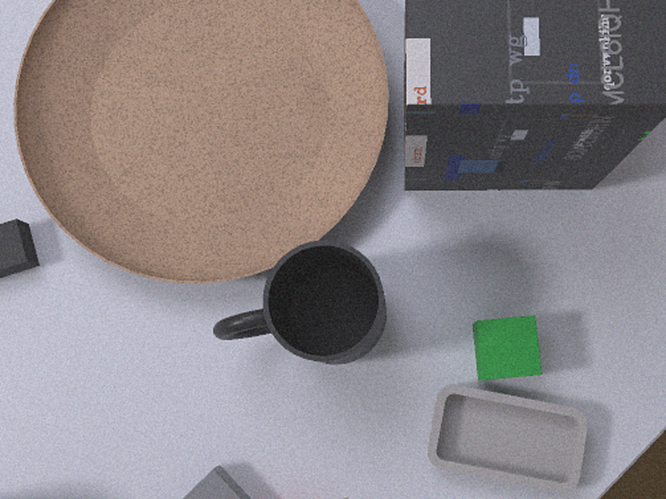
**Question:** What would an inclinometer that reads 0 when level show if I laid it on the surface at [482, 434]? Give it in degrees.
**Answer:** 0

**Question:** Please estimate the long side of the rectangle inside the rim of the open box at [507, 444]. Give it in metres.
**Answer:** 0.085

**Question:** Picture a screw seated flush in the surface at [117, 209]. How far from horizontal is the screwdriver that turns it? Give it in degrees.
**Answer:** 66

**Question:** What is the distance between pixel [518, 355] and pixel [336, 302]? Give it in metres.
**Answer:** 0.124

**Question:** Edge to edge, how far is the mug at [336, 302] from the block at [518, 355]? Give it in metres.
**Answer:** 0.057

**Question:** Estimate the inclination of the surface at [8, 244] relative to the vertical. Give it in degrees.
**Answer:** 90

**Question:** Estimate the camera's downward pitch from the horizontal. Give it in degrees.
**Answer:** 81

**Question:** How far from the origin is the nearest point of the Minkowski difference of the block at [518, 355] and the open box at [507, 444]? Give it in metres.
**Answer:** 0.006

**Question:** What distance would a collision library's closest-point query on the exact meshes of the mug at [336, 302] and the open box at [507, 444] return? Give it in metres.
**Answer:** 0.051

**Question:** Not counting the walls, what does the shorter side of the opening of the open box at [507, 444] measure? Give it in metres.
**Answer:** 0.041

